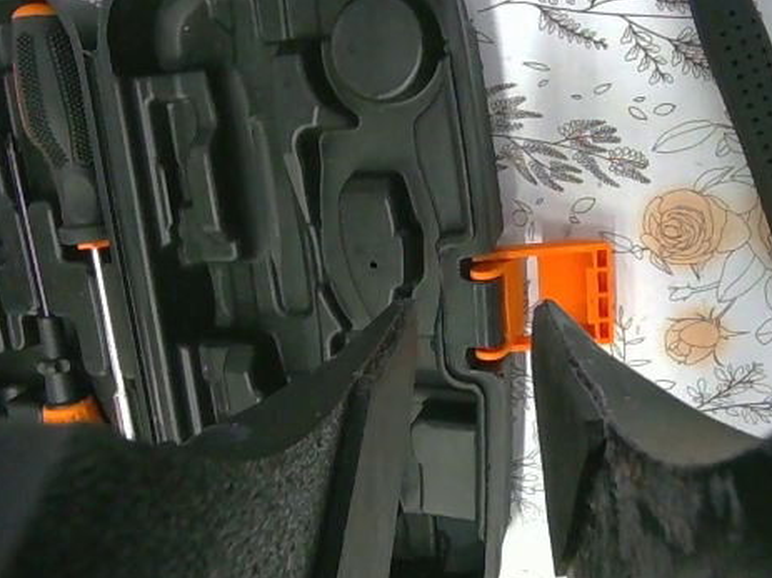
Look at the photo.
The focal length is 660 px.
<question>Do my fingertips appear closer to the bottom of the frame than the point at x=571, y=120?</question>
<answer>Yes.</answer>
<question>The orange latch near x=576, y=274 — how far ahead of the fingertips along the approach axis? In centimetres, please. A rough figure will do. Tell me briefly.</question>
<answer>5 centimeters more.</answer>
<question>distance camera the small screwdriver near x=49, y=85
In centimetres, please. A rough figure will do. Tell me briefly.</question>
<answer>Approximately 25 centimeters.</answer>
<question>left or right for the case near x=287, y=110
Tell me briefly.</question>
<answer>That's left.</answer>
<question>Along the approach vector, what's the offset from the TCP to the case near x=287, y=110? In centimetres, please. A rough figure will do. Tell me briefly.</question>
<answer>The case near x=287, y=110 is 10 centimeters ahead.</answer>
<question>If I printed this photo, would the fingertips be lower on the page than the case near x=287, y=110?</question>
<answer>Yes.</answer>
